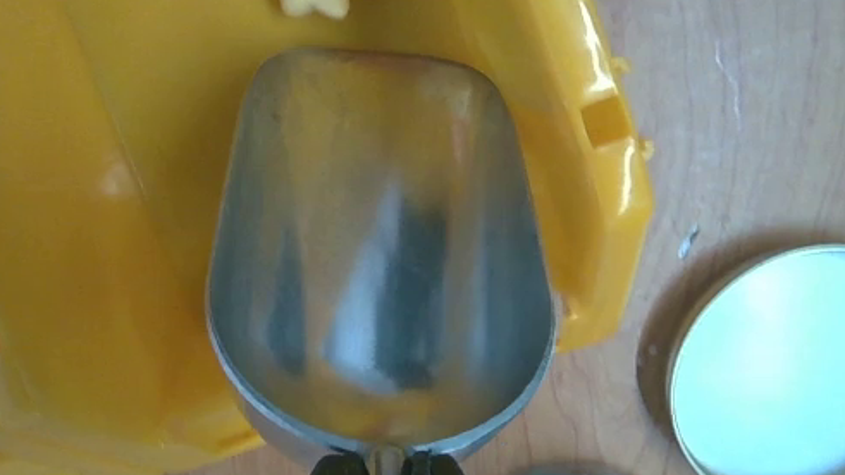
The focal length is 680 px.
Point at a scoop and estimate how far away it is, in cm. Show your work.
Location: (381, 314)
Opposite edges: (219, 354), (551, 354)
Size in pixels = 551 - 219 = 332 px
True size ~ 5.3 cm
Depth = focal length * true size / size in pixels = 680 * 5.3 / 332 = 10.9 cm
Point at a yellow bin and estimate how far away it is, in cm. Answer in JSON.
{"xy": [52, 43], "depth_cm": 17.0}
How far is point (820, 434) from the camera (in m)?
0.211
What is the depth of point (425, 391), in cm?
11.1
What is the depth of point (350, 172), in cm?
13.0
